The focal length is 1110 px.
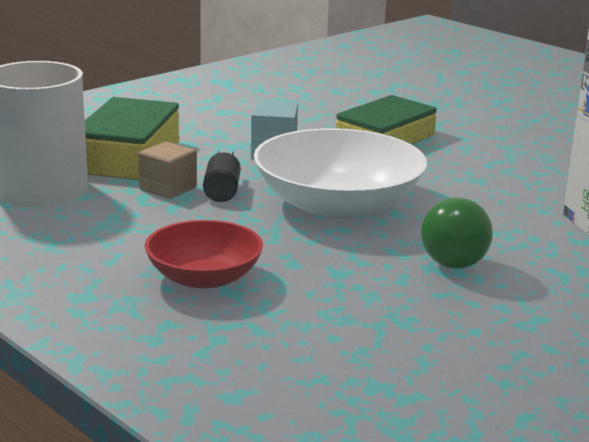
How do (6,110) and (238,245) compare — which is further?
(6,110)

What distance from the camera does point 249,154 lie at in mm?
1038

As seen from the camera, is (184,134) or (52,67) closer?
(52,67)

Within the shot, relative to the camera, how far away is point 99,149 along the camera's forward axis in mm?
965

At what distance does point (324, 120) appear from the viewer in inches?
44.63

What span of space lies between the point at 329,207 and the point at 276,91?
1.216 ft

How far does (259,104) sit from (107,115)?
0.142 metres

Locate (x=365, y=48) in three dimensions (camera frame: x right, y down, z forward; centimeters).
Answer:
(9.0, -21.7, 139.2)

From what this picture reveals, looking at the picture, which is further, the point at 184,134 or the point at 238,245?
the point at 184,134

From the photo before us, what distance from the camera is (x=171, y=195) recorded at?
36.70 inches

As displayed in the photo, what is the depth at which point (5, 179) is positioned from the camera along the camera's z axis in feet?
2.976

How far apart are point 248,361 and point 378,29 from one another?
86.7cm

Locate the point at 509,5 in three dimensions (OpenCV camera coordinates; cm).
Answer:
(74.7, -75.0, 384.5)

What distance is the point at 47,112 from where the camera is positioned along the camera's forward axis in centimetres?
88.2

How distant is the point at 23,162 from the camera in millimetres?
895

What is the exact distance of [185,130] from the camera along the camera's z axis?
1093 mm

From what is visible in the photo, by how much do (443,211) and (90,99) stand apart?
19.78 inches
